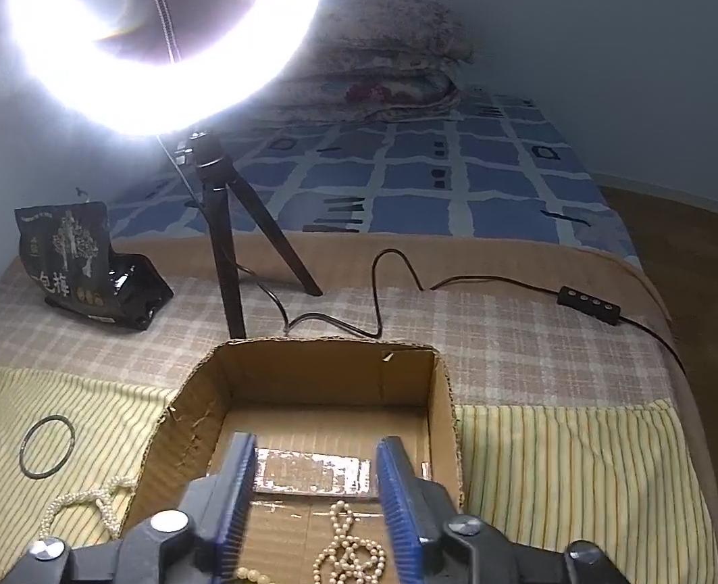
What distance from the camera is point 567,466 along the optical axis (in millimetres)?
247

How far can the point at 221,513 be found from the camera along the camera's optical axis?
7.7 centimetres

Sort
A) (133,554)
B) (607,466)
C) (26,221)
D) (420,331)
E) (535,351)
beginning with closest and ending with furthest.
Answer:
(133,554)
(607,466)
(535,351)
(420,331)
(26,221)

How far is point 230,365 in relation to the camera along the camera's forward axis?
290 mm

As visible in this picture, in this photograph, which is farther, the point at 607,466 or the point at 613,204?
the point at 613,204

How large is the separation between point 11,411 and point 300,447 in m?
0.330

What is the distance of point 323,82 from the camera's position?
97.0cm

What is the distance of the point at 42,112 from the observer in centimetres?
59.2

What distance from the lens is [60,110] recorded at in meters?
0.638

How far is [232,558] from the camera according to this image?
0.232 feet

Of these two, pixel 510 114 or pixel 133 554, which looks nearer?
pixel 133 554

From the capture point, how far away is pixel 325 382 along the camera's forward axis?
0.295 m

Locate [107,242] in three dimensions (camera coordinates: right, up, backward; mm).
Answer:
(-244, 54, -356)

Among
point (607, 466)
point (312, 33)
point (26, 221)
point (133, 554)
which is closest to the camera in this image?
point (133, 554)

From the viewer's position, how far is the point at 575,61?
1.172 metres

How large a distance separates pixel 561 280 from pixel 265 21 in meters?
0.377

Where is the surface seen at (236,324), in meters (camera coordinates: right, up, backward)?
(-0.112, -0.029, -0.369)

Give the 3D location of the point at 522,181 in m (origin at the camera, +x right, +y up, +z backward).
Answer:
(0.290, 0.197, -0.678)

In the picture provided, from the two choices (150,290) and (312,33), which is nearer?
(150,290)

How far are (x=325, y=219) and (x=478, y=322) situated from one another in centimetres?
30.0

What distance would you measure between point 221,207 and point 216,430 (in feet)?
0.600

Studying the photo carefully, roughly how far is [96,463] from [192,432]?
0.111 metres

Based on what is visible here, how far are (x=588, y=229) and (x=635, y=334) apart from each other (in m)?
0.237
